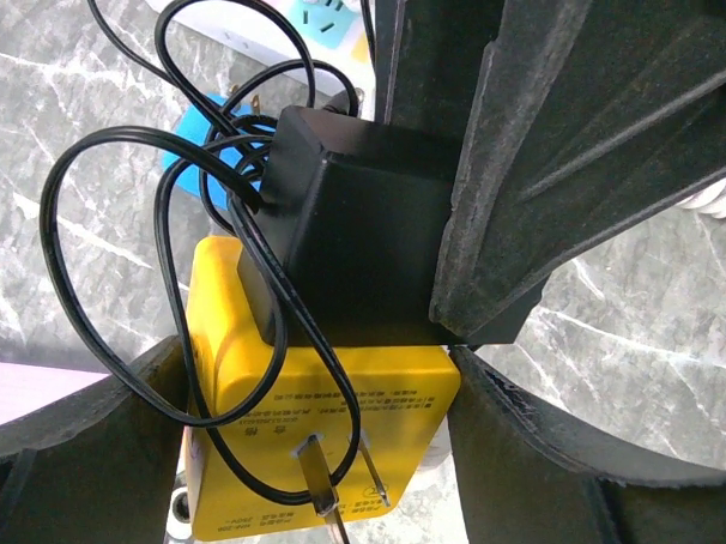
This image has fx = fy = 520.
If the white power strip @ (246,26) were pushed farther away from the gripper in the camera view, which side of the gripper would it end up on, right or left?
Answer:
left
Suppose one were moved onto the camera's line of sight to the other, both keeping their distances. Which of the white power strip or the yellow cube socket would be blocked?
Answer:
the white power strip
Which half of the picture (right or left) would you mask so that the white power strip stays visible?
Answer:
right
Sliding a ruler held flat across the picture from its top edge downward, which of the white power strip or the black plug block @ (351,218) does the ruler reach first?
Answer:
the white power strip
